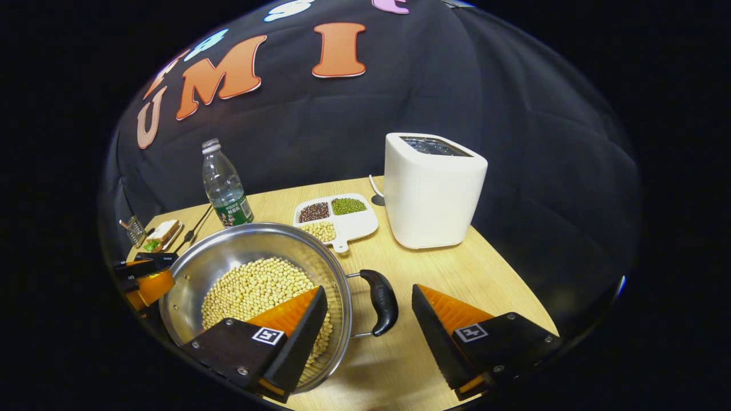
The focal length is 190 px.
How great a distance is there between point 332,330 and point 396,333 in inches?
2.73

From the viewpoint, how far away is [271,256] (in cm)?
23.3

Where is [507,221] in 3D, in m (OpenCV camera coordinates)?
(0.500, 0.047, 0.505)

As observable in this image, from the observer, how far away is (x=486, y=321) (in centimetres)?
6.4

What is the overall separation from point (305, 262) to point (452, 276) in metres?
0.20

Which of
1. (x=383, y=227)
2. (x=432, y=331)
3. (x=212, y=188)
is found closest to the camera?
(x=432, y=331)

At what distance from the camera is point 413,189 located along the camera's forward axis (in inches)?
8.21

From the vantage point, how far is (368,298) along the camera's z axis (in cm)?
19.8

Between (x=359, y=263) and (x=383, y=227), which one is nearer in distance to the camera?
(x=359, y=263)

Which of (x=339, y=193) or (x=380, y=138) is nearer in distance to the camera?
(x=339, y=193)

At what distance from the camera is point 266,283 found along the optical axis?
20.0cm

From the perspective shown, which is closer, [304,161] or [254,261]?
[254,261]

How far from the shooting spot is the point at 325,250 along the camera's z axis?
17.5 cm

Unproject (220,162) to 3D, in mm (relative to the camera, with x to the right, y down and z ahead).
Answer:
(-205, -76, 188)

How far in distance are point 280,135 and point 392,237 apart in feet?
1.50

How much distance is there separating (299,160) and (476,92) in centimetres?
67.5

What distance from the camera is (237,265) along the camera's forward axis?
219 mm

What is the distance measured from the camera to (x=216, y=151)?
0.18 meters

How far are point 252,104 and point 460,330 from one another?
25.54 inches

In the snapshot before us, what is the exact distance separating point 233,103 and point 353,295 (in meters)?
0.63

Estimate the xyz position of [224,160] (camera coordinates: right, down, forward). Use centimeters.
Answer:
(-20.2, -8.1, 19.4)

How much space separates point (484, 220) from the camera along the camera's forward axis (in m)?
0.59

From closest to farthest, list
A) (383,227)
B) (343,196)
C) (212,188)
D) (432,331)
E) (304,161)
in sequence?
(432,331)
(212,188)
(383,227)
(343,196)
(304,161)
